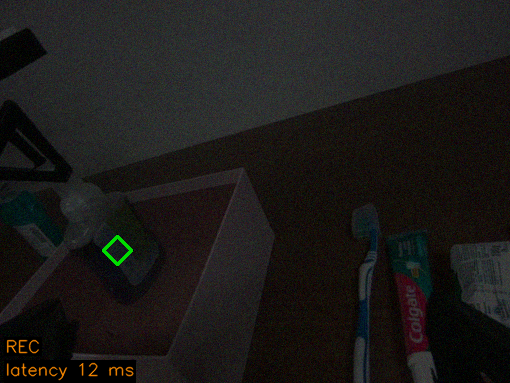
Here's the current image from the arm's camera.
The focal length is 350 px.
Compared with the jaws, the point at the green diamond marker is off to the left.
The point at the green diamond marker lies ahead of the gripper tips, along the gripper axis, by 0.22m.
